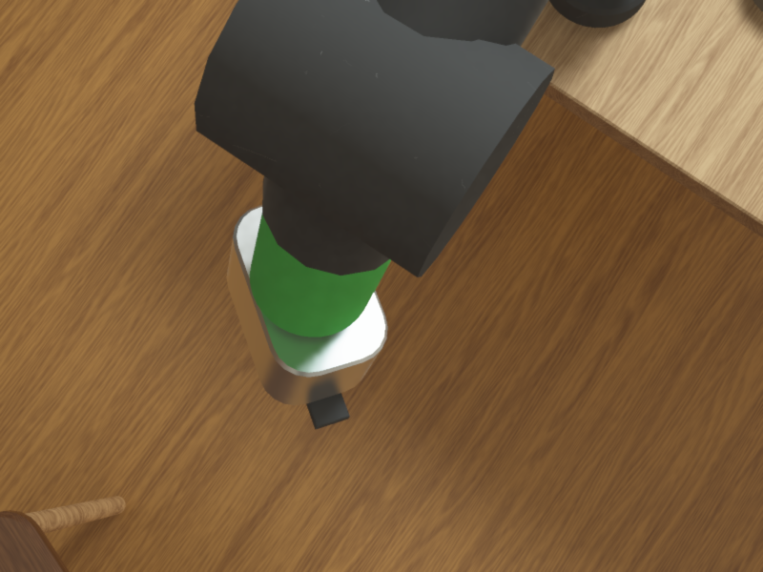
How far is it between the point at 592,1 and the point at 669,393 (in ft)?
2.884

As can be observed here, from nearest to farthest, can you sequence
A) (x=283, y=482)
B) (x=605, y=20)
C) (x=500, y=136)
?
(x=500, y=136)
(x=605, y=20)
(x=283, y=482)

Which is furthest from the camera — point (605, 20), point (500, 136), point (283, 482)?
point (283, 482)

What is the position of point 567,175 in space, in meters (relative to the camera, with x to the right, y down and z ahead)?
(0.303, -0.180, 1.669)

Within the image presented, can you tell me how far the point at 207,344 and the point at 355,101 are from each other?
4.519 ft

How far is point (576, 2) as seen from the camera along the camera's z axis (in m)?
0.891

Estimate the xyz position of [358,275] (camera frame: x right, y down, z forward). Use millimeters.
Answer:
(-9, -4, 381)

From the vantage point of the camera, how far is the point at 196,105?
301 mm

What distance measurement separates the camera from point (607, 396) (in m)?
1.614

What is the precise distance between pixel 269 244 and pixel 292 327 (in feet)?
0.191

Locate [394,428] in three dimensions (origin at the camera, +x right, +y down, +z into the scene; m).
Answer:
(0.020, 0.224, 1.605)

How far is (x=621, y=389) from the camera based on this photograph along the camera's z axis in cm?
161.5

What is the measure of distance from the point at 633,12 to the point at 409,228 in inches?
27.34

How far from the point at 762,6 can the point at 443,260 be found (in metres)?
0.795

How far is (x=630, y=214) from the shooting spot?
1659 millimetres

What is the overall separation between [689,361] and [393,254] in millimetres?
1409

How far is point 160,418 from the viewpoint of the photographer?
160.6 centimetres

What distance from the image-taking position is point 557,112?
168.5 centimetres

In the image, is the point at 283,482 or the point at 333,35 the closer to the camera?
the point at 333,35

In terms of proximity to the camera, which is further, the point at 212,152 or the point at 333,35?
the point at 212,152

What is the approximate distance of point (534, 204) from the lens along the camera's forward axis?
5.450 feet

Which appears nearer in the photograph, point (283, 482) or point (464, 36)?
point (464, 36)

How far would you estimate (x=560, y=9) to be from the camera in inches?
35.96
